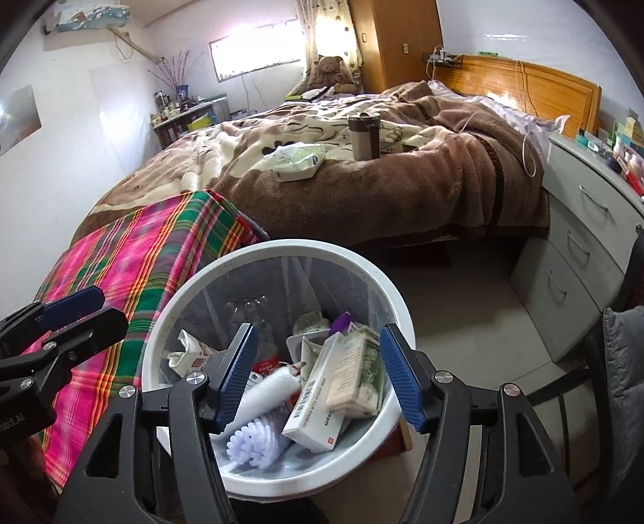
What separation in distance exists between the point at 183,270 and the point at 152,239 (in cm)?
10.9

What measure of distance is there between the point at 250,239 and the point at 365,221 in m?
0.250

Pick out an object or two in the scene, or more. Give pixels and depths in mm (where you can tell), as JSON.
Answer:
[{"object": "white brush", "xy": [257, 439], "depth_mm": 134}, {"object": "chair", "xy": [620, 383]}]

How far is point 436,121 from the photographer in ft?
2.551

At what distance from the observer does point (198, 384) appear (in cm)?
6.9

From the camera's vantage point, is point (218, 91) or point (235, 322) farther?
point (218, 91)

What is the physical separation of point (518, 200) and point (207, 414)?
74.9 centimetres

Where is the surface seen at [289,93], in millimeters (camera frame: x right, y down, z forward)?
(-250, -1644, 1922)

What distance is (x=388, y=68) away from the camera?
133.6cm

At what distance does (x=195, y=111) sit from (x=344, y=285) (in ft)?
8.273

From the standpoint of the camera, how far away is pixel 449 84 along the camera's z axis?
1.129m

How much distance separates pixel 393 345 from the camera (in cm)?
9.4

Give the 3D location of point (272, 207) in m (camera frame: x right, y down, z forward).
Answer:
(-0.094, -0.130, 0.521)

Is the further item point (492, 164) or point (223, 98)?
point (223, 98)

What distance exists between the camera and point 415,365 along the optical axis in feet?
0.261

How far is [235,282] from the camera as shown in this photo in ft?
0.881

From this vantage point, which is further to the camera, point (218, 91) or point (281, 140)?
point (218, 91)

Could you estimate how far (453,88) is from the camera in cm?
111.7
